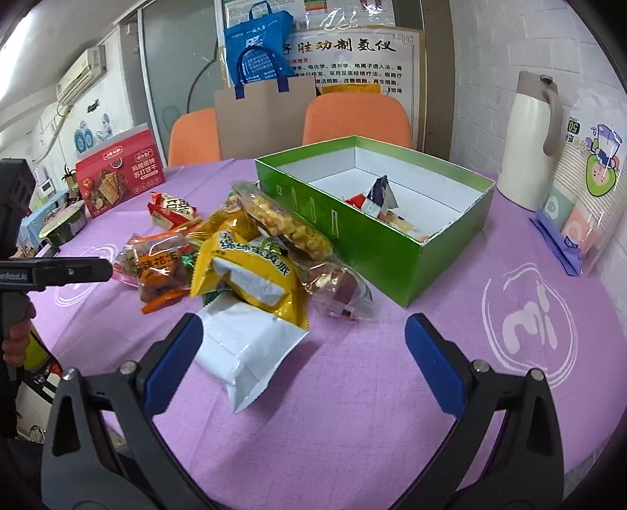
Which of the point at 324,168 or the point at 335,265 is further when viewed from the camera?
the point at 324,168

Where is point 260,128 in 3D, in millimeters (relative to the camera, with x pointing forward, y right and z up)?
(854, -167, 462)

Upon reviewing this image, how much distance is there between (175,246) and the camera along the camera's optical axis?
0.226 meters

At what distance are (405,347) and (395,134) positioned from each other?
708mm

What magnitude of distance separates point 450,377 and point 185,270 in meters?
0.228

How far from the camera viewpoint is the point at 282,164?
1.217ft

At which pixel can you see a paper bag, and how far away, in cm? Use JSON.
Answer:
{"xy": [263, 114], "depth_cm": 82.1}

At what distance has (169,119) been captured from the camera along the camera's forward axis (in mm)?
1205

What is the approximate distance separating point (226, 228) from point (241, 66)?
92.3cm

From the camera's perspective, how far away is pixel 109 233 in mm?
360

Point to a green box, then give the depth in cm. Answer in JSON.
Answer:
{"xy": [364, 232], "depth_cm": 19.7}

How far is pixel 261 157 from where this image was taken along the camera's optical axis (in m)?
0.345

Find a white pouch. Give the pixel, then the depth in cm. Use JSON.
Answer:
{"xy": [245, 353], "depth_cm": 13.8}

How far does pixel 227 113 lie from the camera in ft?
2.744

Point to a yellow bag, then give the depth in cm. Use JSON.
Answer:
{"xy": [251, 267], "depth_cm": 17.2}

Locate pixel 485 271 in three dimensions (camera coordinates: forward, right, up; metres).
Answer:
(0.208, 0.200, -0.027)

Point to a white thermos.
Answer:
[530, 141]

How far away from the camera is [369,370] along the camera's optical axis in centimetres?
15.2

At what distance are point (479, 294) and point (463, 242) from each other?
63 millimetres

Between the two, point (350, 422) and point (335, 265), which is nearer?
point (350, 422)

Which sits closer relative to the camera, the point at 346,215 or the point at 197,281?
the point at 197,281

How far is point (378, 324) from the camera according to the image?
18.3 cm
